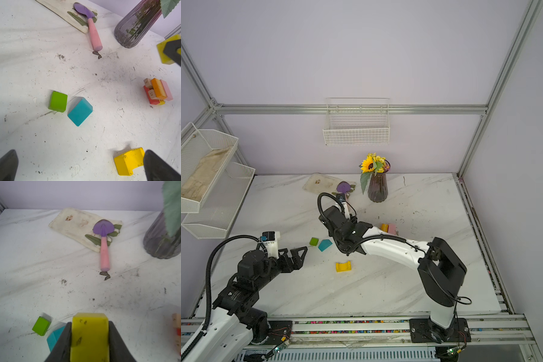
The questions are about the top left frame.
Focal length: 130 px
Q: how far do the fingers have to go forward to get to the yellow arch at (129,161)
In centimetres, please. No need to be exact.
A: 9
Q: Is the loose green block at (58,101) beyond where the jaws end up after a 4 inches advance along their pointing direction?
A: yes
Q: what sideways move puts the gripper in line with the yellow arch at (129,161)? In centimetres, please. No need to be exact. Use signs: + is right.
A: 9
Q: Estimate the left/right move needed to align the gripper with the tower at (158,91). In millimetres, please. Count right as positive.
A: 225
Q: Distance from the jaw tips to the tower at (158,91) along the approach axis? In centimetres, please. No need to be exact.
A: 25
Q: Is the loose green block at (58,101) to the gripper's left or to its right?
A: left
